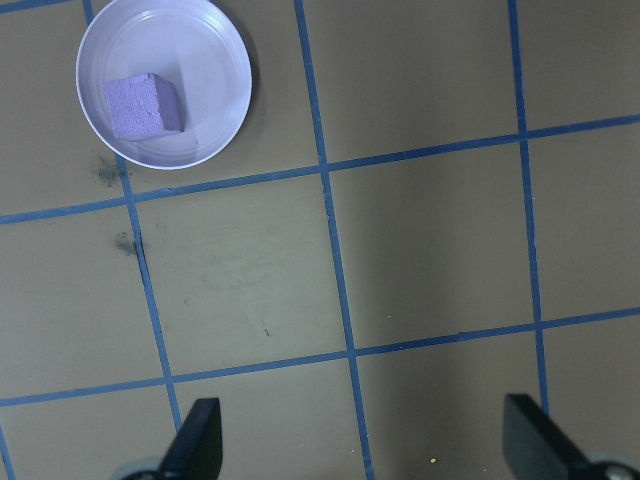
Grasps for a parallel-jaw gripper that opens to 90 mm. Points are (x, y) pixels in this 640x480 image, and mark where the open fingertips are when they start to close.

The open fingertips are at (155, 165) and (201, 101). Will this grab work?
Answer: No

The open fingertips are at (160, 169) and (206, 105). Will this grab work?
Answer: No

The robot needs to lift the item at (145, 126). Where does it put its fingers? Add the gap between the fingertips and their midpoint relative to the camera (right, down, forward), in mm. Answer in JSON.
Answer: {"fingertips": [[142, 69], [147, 151]], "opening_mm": 90, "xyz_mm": [-201, -141, 515]}

